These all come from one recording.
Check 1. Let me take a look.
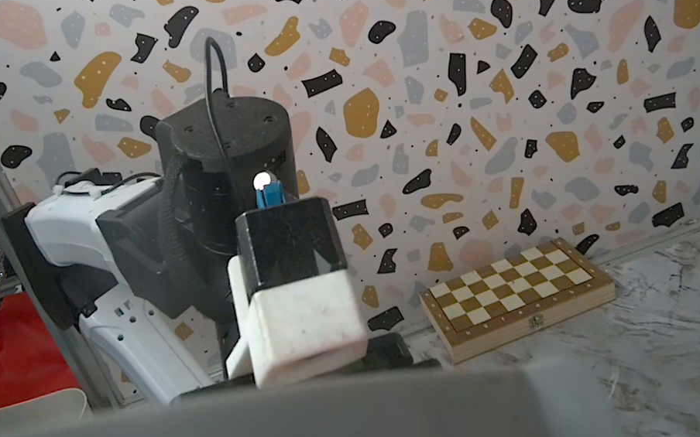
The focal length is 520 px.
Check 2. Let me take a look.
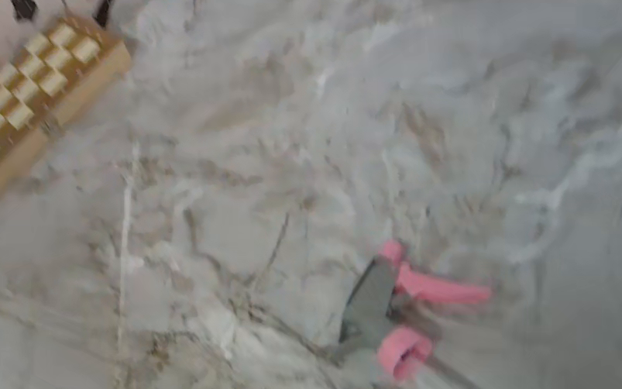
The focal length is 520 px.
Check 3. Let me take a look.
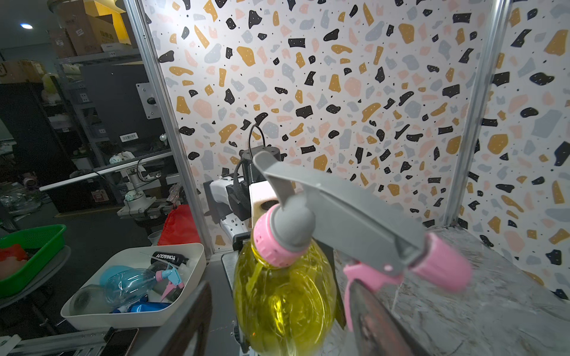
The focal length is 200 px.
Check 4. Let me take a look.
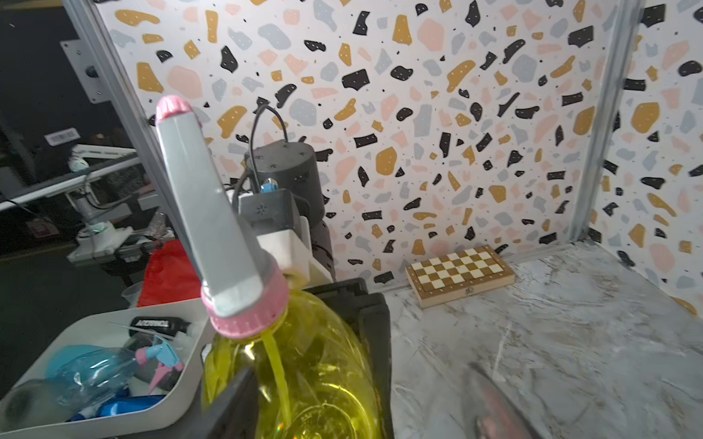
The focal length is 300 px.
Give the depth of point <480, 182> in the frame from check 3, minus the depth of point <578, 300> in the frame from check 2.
329mm

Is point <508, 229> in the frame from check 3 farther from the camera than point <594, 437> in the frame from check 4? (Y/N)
Y

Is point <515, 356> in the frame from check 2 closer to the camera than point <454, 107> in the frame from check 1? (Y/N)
Y

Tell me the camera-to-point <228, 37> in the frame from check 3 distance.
589mm

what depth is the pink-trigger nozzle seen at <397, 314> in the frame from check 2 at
387mm

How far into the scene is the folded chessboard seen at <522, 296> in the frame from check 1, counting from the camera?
750mm

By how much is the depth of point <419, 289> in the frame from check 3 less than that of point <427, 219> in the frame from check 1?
225mm

